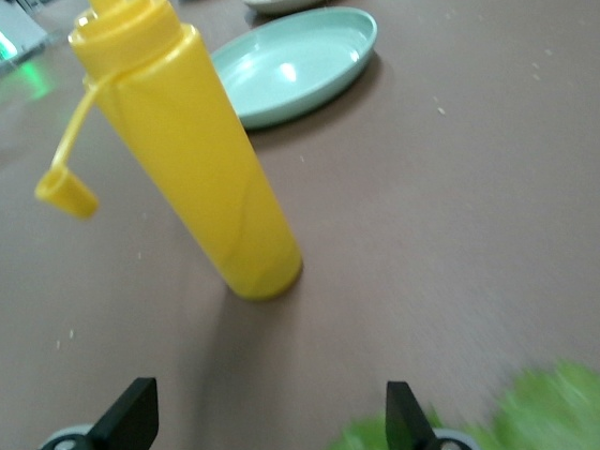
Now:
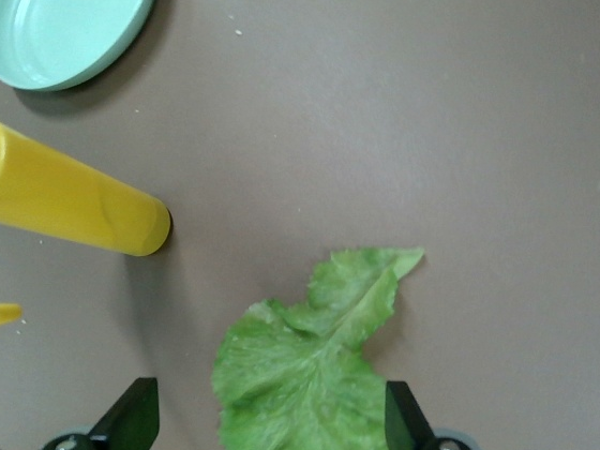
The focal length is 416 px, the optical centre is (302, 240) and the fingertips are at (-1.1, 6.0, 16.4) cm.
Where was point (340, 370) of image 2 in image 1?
out of view
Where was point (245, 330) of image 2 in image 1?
[379, 441]
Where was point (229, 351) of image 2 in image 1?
out of view
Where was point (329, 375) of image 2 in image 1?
out of view
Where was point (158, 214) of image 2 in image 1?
[293, 248]
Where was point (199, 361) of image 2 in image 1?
out of view
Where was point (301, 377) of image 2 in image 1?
out of view
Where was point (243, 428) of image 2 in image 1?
out of view
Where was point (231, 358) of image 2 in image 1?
out of view
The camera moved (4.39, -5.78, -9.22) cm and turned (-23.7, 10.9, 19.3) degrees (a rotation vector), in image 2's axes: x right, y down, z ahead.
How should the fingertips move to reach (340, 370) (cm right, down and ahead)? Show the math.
Match in image 1: out of view, so can't triangulate
Depth ≈ 24.2 cm
Right of the camera = (x − centre x) × depth ÷ focal length = (340 − 302) × 24.2 ÷ 416 = 2.2 cm
Down from the camera = (y − centre y) × depth ÷ focal length = (370 − 240) × 24.2 ÷ 416 = 7.6 cm
From the fingertips = (right, down, depth) − fingertips = (2.2, 7.6, 24.2) − (-1.1, 6.0, 16.4) = (3.3, 1.6, 7.8) cm
Between the fingers? no
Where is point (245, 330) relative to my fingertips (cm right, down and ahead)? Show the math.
Match in image 1: (379, 441)
Lens distortion: small
With the camera's turn undone = (379, 441) rotated by (23.7, -10.9, -19.3) degrees = (324, 236)
Parallax in y = 236 − 330 = -94 px
Pixels from centre = 236 − 240 = -4 px
Depth = (focal length × move down − pixels from centre × move ahead) ÷ parallax = (416 × (-5.78) − (-4) × (-9.22)) ÷ (-94) = (-2404.48 − 36.88) ÷ (-94) = -2441.36 ÷ (-94) = 26.0 cm
Right of the camera = (x − centre x) × depth ÷ focal length = (245 − 302) × 26.0 ÷ 416 = -3.6 cm
Down from the camera = (y − centre y) × depth ÷ focal length = (330 − 240) × 26.0 ÷ 416 = 5.6 cm
From the fingertips = (right, down, depth) − fingertips = (-3.6, 5.6, 26.0) − (-1.1, 6.0, 16.4) = (-2.5, -0.4, 9.6) cm
Between the fingers? no
